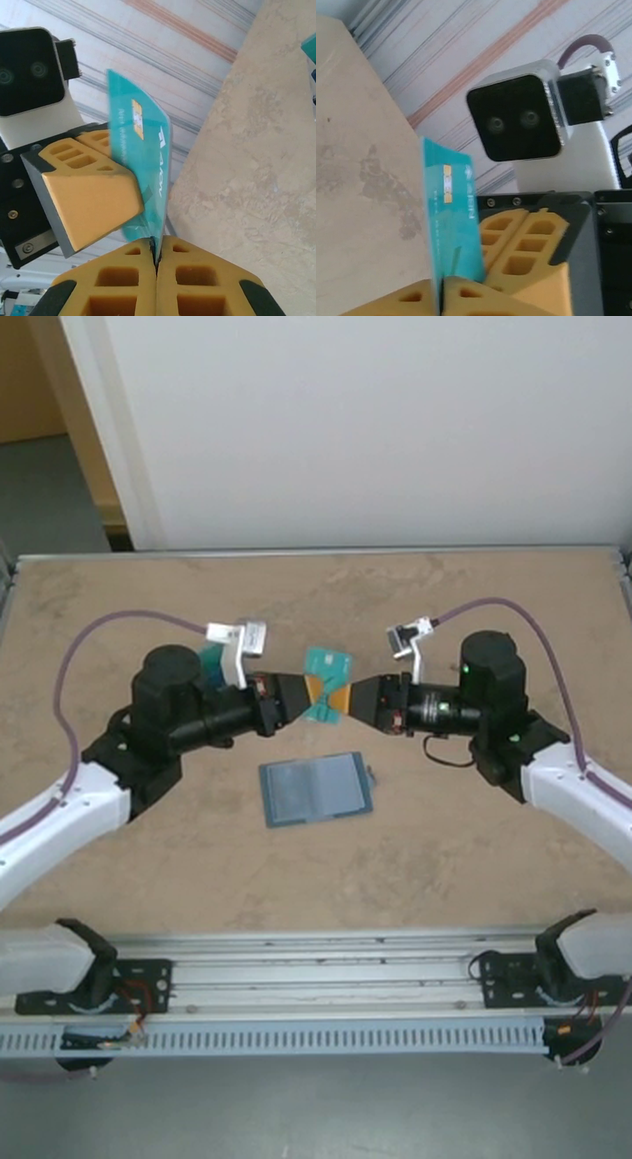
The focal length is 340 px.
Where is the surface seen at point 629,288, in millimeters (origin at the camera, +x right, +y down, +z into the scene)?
(67, 57, 153)

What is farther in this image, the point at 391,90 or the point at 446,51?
the point at 391,90

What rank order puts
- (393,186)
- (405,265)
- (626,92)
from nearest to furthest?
(405,265), (393,186), (626,92)

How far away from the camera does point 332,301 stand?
34.8 cm

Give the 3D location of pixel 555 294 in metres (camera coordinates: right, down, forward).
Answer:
(0.025, 0.043, 0.108)

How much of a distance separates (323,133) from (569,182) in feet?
1.34

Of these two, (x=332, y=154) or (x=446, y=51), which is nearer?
(x=332, y=154)

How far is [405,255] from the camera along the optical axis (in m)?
0.48

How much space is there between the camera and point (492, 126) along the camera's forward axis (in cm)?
17.2

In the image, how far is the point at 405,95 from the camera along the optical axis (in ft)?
2.57

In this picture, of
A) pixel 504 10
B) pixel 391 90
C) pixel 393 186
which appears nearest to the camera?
pixel 393 186

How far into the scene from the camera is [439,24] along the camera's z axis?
2.407 ft

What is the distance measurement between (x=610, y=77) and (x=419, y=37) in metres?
0.65

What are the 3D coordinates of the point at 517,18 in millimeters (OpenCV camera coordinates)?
(84, -272, 681)

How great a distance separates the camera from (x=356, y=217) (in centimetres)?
44.5

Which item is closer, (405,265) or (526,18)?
(405,265)

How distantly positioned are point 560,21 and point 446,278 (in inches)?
25.98

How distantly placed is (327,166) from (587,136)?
383mm

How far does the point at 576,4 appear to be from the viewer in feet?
2.12

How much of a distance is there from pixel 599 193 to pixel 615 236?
0.02 metres

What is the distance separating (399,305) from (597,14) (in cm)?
67.5

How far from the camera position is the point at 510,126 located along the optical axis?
0.551ft

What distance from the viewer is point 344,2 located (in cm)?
77.4
